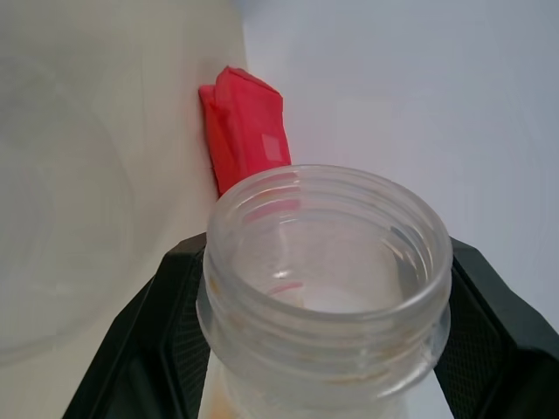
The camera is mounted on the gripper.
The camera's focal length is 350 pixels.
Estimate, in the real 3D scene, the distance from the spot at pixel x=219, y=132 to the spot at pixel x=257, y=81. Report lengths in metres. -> around 0.143 m
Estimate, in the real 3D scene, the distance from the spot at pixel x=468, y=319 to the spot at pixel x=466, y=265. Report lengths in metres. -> around 0.011 m
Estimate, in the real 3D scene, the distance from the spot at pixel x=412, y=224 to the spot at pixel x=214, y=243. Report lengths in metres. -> around 0.045 m
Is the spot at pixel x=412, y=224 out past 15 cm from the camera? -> no
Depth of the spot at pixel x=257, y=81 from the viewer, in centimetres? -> around 55.9 cm
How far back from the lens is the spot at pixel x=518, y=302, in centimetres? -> around 6.3 cm
